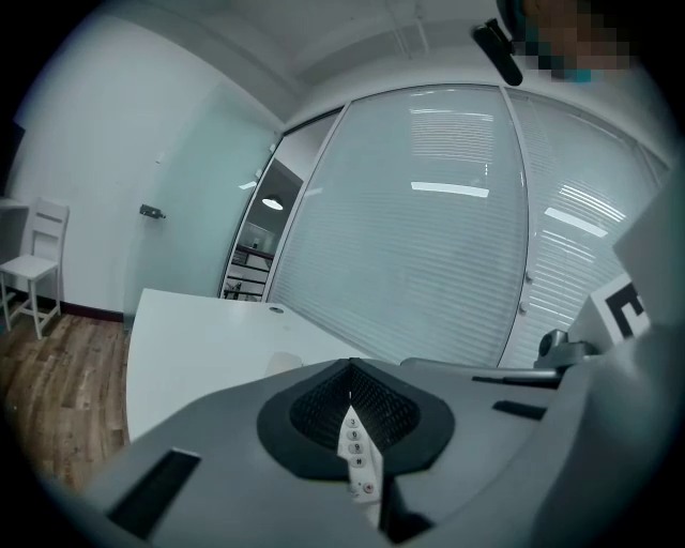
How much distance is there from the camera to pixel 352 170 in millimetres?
739

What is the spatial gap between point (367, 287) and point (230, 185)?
152.7 cm

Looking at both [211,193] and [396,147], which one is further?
[211,193]

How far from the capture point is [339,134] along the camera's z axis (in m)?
0.862

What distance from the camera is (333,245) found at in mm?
713

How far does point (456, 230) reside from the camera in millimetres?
467

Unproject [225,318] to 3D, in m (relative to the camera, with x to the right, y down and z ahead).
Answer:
(-0.363, 0.131, 0.417)

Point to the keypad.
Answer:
(358,460)

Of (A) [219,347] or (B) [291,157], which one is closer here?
(A) [219,347]

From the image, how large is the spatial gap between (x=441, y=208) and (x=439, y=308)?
13.87 inches

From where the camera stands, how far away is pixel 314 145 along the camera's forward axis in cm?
161.6

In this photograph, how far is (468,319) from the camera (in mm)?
409

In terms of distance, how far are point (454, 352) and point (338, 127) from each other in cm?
140.3

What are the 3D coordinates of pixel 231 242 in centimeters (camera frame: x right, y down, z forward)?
(-108.6, -32.1, 135.3)

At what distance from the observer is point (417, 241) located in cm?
52.9

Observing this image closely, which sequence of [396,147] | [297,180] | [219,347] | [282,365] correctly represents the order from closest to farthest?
[282,365], [219,347], [396,147], [297,180]

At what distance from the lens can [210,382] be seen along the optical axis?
0.190 m

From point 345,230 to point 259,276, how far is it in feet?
6.053
